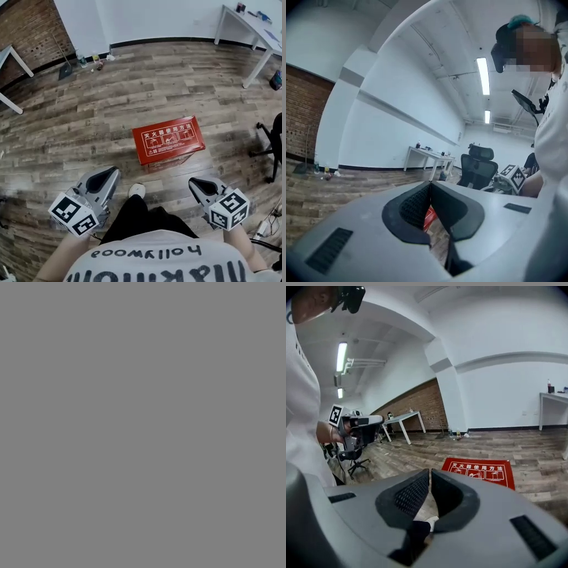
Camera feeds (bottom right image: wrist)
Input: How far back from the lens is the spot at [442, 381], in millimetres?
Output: The camera is 1599 mm from the spot at [442, 381].
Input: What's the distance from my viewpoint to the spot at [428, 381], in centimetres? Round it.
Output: 196 cm or so.
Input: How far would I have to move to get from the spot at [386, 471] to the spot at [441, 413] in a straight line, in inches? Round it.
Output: Just about 71 in.
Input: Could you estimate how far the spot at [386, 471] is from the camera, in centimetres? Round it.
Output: 137 cm, roughly.
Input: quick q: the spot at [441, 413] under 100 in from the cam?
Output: Yes
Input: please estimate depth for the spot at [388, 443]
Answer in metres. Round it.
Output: Estimated at 2.78 m.
